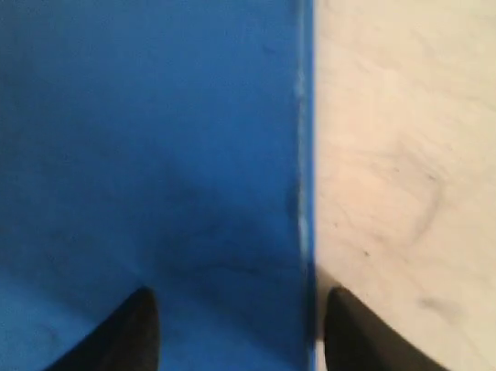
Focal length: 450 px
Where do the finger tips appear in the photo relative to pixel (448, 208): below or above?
Below.
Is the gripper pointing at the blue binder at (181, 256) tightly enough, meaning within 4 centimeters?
Yes.
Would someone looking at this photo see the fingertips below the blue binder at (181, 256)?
Yes.
